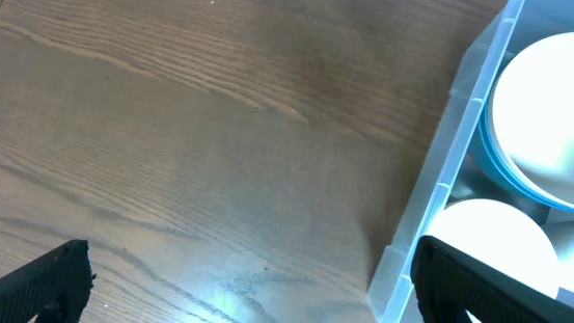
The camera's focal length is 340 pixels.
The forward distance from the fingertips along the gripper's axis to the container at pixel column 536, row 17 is 0.306 meters.
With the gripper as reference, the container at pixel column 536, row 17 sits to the right.
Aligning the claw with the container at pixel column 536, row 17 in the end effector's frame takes 0.312 meters to the right and 0.030 meters up.
